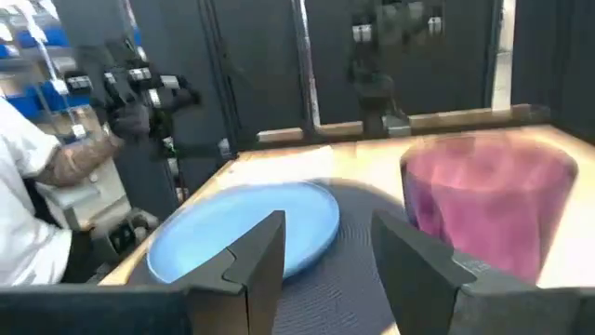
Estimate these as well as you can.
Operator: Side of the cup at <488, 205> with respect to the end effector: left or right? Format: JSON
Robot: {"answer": "right"}
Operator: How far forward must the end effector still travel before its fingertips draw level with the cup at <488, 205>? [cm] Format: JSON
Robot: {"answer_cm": 4.0}
